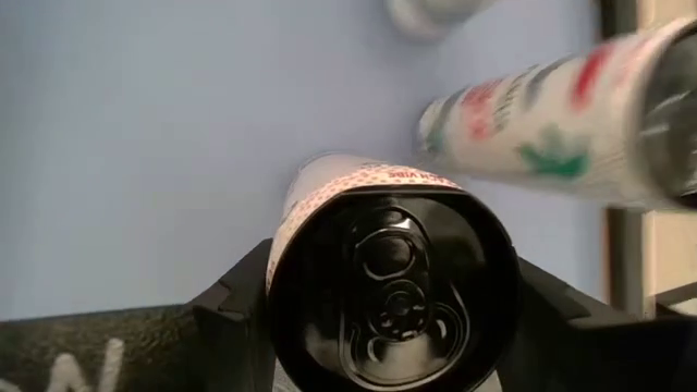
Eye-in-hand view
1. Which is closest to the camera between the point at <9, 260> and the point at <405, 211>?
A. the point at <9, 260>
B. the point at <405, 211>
B
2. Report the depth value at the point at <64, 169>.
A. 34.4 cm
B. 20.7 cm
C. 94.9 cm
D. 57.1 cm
B
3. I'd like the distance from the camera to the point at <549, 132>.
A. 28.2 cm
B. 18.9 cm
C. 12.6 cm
C
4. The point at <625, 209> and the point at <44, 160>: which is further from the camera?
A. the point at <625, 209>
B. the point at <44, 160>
A
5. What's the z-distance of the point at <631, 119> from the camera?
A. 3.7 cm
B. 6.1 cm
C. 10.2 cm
C
